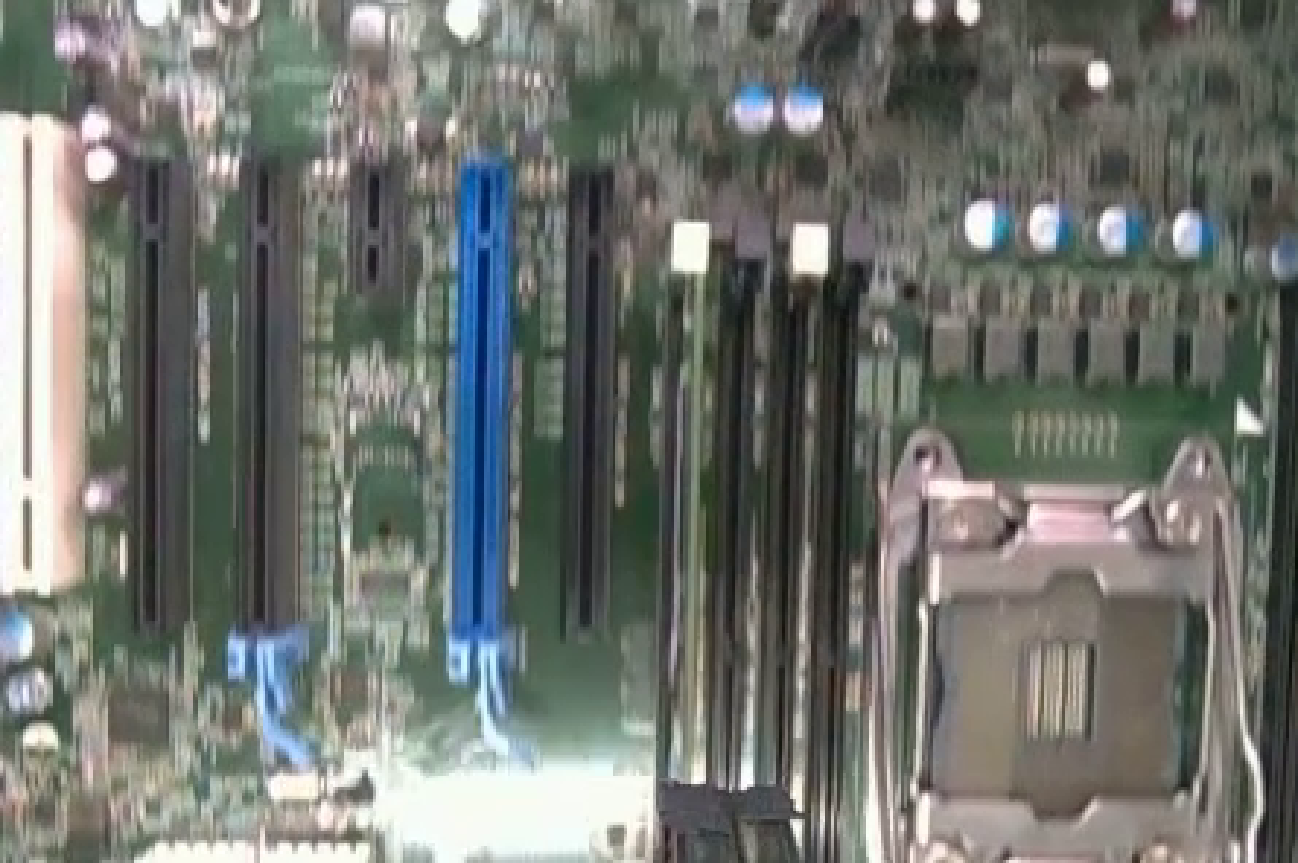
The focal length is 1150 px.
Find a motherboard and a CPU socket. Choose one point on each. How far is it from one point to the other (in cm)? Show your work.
Motherboard: at (847, 377), depth ≈ 22.6 cm
CPU socket: at (1063, 739), depth ≈ 23.1 cm
Gap in the image plane ≈ 8.5 cm
Depth gap = 23.1 - 22.6 = 0.5 cm
Straight-line distance = √(gap in the image plane² + depth gap²) = √(8.5² + 0.5²) = 8.5 cm
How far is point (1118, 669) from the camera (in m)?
0.231
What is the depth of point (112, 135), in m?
0.209
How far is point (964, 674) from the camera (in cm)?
23.0
